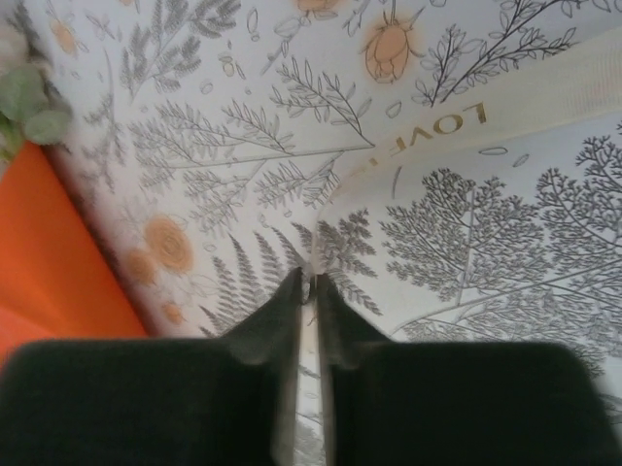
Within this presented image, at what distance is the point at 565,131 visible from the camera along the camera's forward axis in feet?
0.40

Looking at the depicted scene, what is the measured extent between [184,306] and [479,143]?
21.0 cm

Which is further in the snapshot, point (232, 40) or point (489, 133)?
point (232, 40)

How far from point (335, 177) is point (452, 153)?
0.163 feet

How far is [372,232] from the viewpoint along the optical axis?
0.17m

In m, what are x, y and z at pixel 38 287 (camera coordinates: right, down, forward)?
(-0.166, 0.034, 0.228)

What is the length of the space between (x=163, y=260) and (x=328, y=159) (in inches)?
5.64

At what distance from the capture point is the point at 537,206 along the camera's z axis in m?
0.14

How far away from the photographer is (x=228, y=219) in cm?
20.9

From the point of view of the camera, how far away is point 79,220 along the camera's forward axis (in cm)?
25.8

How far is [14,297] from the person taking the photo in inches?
8.92

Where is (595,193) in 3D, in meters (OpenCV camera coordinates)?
(0.094, -0.013, 0.126)

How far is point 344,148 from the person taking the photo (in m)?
0.16

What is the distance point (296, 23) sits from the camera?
15.0 cm

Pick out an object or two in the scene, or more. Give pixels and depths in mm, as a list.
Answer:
- ribbon (544, 92): 121 mm
- leaf (24, 97): 223 mm

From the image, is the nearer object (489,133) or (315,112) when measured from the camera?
(489,133)

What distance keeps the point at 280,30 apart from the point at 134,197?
14.4 centimetres

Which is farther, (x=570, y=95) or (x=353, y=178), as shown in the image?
(x=353, y=178)
